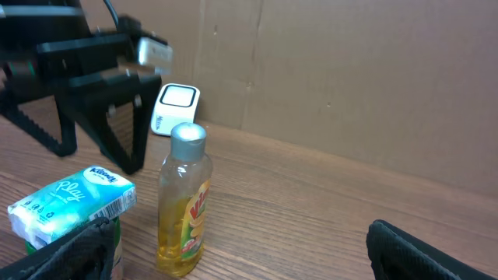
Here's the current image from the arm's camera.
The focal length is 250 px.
[request] Relative to my fingertips, how far to the side is the mint-green packet located at (92,194)? I need it in centimeters.
[reply] Left 10.8 cm
[request] Question for the scene: gripper goes 30 cm ahead in its facing direction — is the yellow bottle located at (187,166) still beyond it? (Y/N)
[reply] N
[request] Give the lateral move that would center the gripper on the yellow bottle located at (187,166). I need it in centimeters.
[reply] Left 5.2 cm
[request] how far forward along the tool axis is the mint-green packet located at (92,194) relative to the finger tips
I need it in centimeters.
[reply] 7.0 cm
